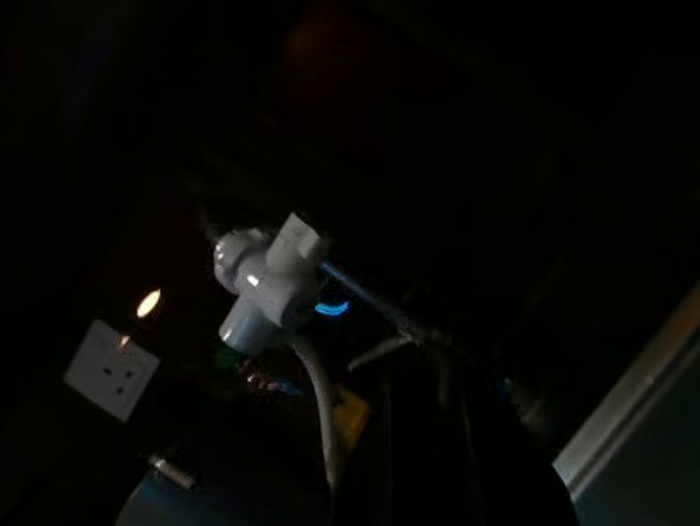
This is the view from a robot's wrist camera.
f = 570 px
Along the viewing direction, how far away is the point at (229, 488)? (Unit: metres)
0.466 metres

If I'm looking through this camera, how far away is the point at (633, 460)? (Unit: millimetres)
377 millimetres

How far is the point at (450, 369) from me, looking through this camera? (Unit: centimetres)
8.6 centimetres

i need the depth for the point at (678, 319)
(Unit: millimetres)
376 millimetres

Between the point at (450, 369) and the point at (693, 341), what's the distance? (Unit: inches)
14.0 inches

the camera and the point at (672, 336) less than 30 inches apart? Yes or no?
yes

